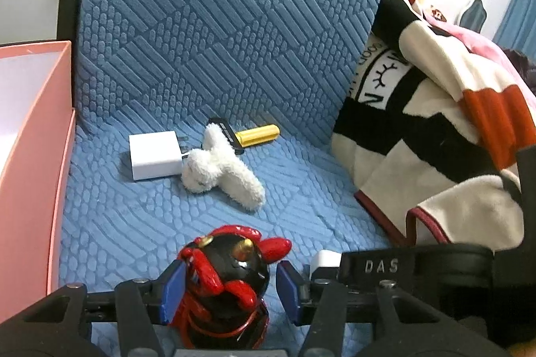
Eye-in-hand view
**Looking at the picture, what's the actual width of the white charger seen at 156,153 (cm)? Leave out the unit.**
5.1

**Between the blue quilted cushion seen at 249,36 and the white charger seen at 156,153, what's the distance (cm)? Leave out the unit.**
17.4

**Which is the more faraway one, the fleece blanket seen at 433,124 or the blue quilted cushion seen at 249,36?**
blue quilted cushion

